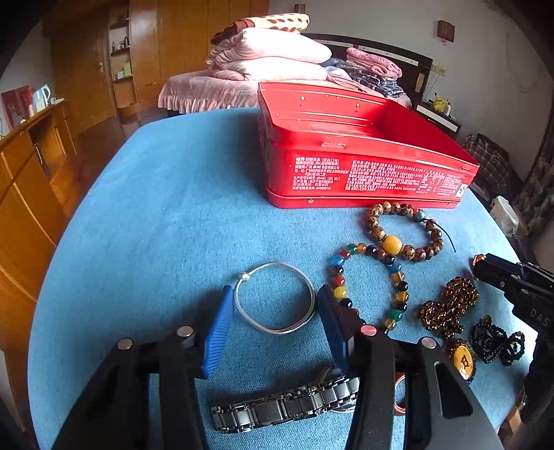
deeper of pixel x=318, y=93 and pixel x=387, y=279: Pixel x=318, y=93
closer one (pixel x=328, y=93, pixel x=252, y=383): Pixel x=252, y=383
nearer the camera, pixel x=139, y=152 or pixel x=347, y=240: Pixel x=347, y=240
real distance pixel x=252, y=383 to pixel x=139, y=152: 30.8 centimeters
